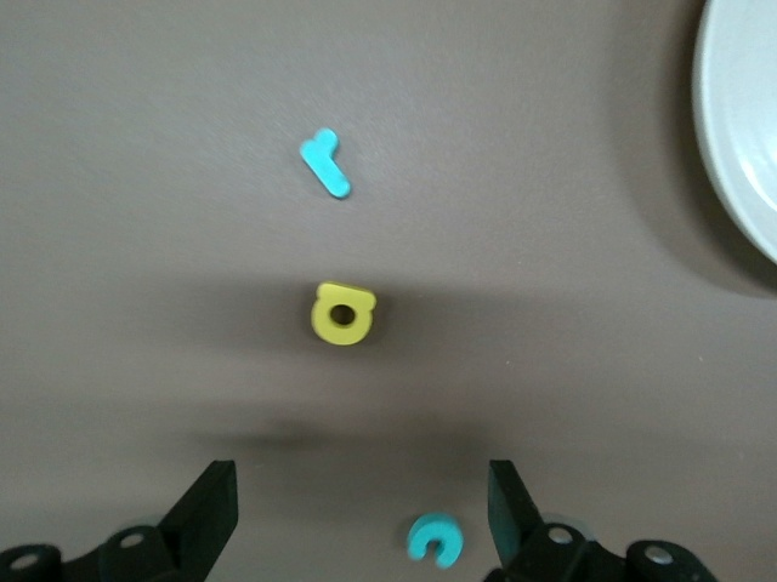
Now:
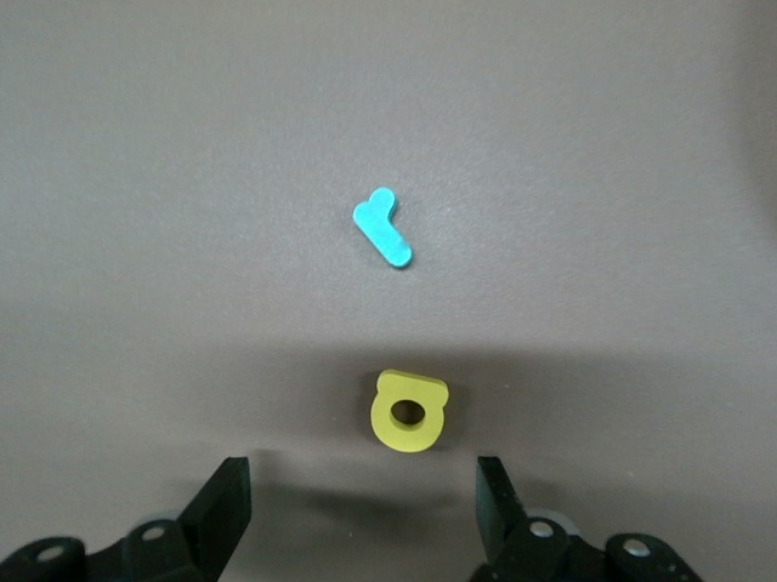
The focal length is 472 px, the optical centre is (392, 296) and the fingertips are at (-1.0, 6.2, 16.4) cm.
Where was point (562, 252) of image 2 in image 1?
[469, 192]
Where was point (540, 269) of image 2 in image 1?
[451, 205]
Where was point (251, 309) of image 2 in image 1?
[210, 227]
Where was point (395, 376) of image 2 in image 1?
[332, 286]
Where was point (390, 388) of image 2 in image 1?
[328, 295]
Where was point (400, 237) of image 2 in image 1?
[339, 171]
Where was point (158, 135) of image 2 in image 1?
[118, 62]
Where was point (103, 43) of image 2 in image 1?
out of view
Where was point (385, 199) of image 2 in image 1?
[328, 138]
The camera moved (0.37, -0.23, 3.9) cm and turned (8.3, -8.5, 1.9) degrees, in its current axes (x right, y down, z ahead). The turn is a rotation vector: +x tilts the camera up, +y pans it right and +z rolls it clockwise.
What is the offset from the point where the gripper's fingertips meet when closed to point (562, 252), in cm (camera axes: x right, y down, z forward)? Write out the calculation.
Match in image 1: (469, 192)
Lens distortion: small
Corrected for the turn = (469, 192) rotated by (-8.3, 8.5, -1.9) degrees = (538, 256)
Parallax in x = 538 - 562 = -24 px
Pixels from centre = 538 - 392 = 146 px
Depth = (focal length · move right - pixels from centre · move ahead) / parallax = (472 · 0.37 - 146 · 3.9) / (-24) = (174.64 - 569.4) / (-24) = -394.76 / (-24) = 16.4 cm
Right of the camera = (x - centre x) · depth / focal length = (562 - 392) · 16.4 / 472 = 5.9 cm
Down from the camera = (y - centre y) · depth / focal length = (252 - 296) · 16.4 / 472 = -1.5 cm
Offset = (right, down, depth) - fingertips = (5.9, -1.5, 16.4) - (-1.0, 6.2, 16.4) = (6.9, -7.7, 0.0) cm
If I closed now, would that point be between the fingertips? no
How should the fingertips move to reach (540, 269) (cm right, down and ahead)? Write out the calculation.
Match in image 1: (451, 205)
Lens distortion: small
Corrected for the turn = (451, 205) rotated by (-8.3, 8.5, -1.9) degrees = (520, 270)
Parallax in x = 520 - 540 = -20 px
Pixels from centre = 520 - 392 = 128 px
Depth = (focal length · move right - pixels from centre · move ahead) / parallax = (472 · 0.37 - 128 · 3.9) / (-20) = (174.64 - 499.2) / (-20) = -324.56 / (-20) = 16.2 cm
Right of the camera = (x - centre x) · depth / focal length = (540 - 392) · 16.2 / 472 = 5.1 cm
Down from the camera = (y - centre y) · depth / focal length = (269 - 296) · 16.2 / 472 = -0.9 cm
Offset = (right, down, depth) - fingertips = (5.1, -0.9, 16.2) - (-1.0, 6.2, 16.4) = (6.1, -7.1, -0.2) cm
If I closed now, would that point be between the fingertips? no
